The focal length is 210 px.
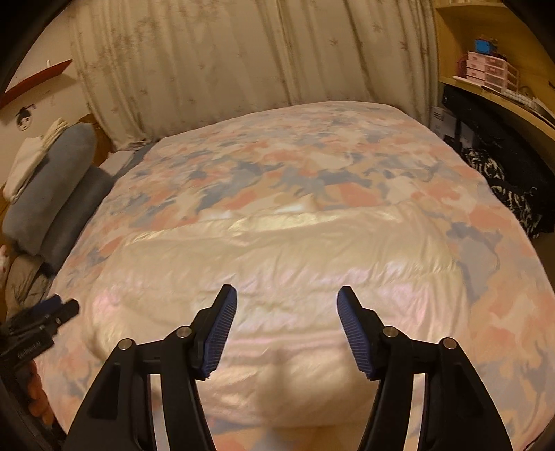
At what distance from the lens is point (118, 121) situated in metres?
1.307

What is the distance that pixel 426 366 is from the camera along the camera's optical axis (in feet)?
0.195

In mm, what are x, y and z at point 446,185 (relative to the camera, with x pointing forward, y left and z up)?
(519, -527, 158)

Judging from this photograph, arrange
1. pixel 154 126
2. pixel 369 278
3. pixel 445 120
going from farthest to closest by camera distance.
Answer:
pixel 154 126, pixel 445 120, pixel 369 278

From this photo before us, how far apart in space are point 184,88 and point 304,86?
90.2 cm

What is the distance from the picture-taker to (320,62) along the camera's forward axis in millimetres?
1090

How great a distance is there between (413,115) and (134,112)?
225.9 cm

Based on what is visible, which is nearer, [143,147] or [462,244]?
[462,244]

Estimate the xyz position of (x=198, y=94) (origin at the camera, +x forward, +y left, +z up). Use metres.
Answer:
(1.258, 0.630, 1.054)

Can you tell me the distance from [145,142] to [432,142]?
213.6 cm

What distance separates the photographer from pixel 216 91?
1247 millimetres

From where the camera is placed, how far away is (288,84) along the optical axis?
1.224m

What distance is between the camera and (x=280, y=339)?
26.0 centimetres

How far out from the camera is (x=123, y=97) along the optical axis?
1.154 meters

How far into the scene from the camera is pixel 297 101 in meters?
1.319

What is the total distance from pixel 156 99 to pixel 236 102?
69.9cm

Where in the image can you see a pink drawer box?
(486, 69)

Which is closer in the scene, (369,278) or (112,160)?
(369,278)
